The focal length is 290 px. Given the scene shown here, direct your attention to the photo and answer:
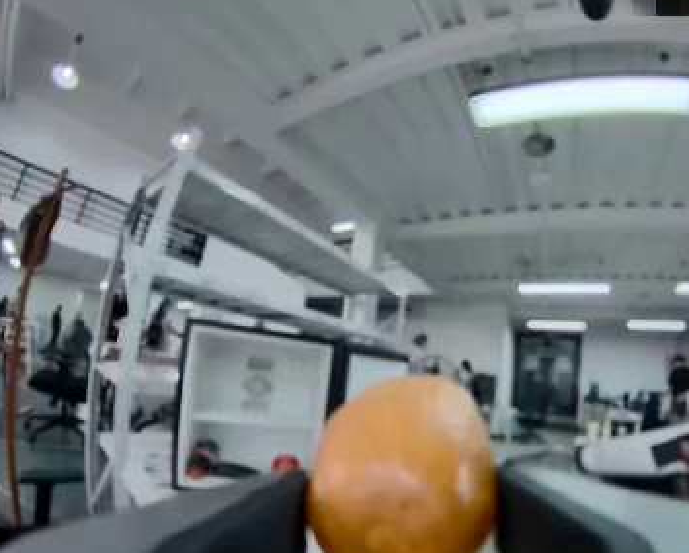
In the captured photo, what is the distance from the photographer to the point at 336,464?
0.077 meters

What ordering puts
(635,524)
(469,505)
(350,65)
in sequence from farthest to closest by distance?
1. (350,65)
2. (469,505)
3. (635,524)

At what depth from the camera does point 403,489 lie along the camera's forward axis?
0.213 feet

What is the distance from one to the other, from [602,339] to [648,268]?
2047mm

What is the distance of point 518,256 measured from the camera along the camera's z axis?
139.69 inches

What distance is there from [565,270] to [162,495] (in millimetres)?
4750

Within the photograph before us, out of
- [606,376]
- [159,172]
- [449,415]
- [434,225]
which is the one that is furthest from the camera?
[606,376]

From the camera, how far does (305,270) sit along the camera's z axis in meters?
2.318

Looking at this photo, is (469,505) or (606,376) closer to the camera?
(469,505)

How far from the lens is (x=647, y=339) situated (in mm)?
3699

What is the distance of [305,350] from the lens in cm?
99.7

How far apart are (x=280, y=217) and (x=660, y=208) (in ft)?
10.639

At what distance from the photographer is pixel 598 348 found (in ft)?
13.688

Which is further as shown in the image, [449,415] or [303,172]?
[303,172]

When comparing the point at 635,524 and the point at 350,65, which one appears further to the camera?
the point at 350,65

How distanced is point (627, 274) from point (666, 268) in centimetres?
58.5

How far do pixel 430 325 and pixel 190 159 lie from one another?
4.987 m

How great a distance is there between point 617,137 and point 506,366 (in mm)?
4270

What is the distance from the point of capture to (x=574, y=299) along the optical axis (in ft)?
13.877

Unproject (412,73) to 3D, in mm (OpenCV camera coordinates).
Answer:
(323, -1106, 1439)

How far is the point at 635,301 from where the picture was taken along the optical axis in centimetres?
364.0

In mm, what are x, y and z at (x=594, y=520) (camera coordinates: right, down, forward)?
(48, 47, 32)

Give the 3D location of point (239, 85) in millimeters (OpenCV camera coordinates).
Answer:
(-736, -1296, 1869)
